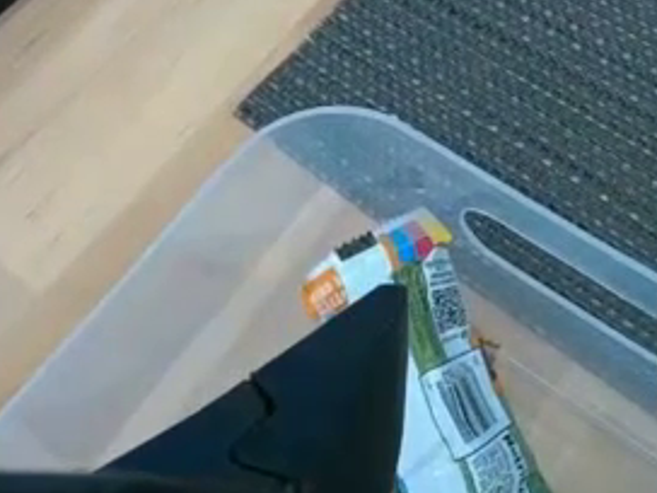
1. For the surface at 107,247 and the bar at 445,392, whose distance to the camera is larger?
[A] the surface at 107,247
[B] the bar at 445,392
[A]
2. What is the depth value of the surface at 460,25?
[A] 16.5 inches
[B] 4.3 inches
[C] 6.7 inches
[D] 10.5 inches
[D]
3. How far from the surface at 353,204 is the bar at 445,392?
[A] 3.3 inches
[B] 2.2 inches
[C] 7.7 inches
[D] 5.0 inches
[A]
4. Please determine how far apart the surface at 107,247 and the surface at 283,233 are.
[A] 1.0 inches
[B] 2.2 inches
[B]
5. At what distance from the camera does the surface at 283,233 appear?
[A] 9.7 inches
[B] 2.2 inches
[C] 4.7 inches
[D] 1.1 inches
[A]
